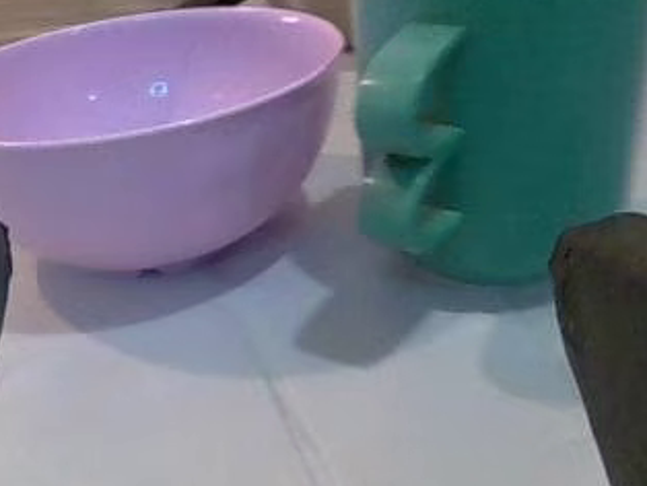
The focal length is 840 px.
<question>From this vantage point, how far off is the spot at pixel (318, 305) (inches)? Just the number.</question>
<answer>9.8</answer>
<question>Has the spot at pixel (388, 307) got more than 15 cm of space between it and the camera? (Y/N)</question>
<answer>Y</answer>
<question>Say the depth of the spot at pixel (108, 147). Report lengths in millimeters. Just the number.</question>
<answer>210</answer>
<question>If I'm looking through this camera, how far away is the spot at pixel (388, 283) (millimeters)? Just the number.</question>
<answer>256</answer>
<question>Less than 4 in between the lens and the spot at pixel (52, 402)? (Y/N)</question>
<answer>N</answer>
